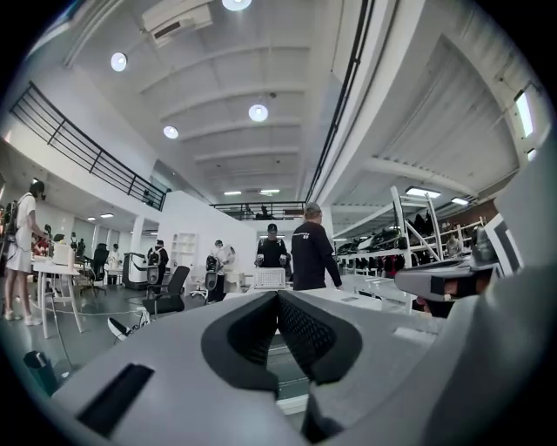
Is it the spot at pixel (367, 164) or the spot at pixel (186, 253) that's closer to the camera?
I'd say the spot at pixel (367, 164).
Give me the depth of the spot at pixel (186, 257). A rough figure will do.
That's 13 feet.
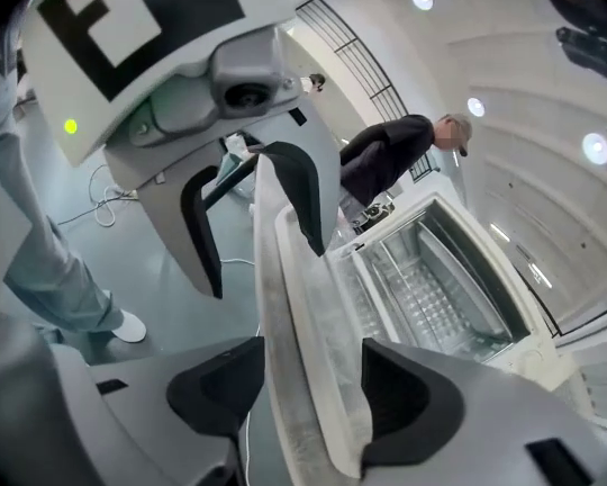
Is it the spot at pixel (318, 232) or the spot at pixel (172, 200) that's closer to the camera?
I'd say the spot at pixel (172, 200).
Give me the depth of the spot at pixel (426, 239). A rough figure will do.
That's 1 foot.
